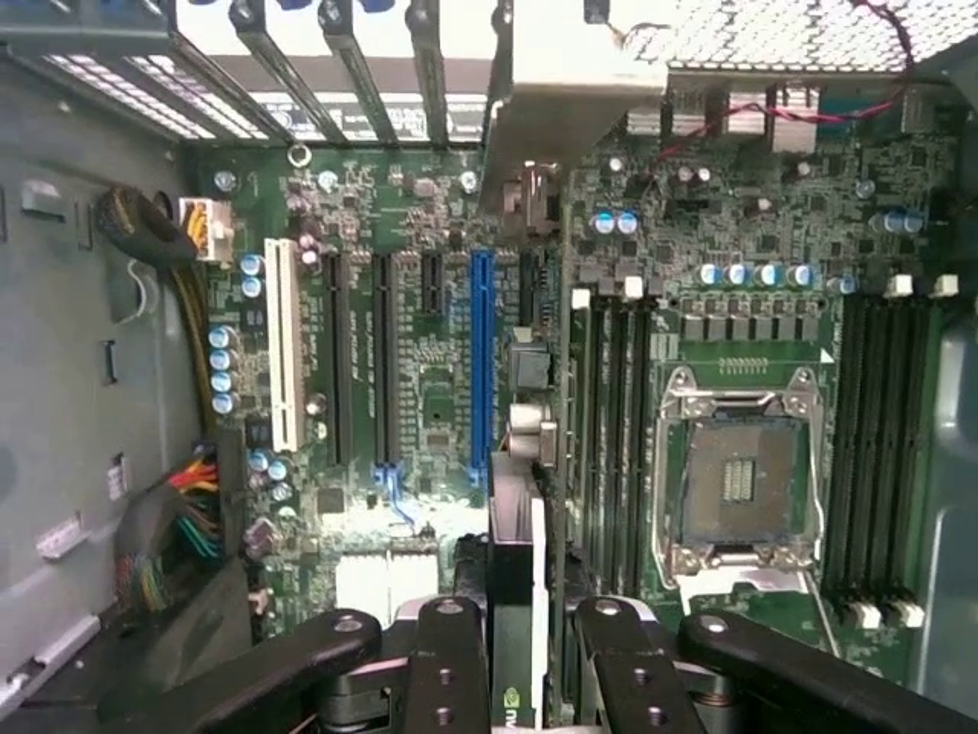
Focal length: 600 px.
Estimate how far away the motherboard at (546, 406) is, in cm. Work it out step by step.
True size ≈ 30.7 cm
Endpoints: (214, 406), (919, 406)
Size in the image = 919 - 214 = 705 px
Distance = focal length · true size / size in the image = 600 · 30.7 / 705 = 26.1 cm
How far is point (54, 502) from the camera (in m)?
0.17
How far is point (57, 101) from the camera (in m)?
0.17
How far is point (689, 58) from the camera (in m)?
0.20
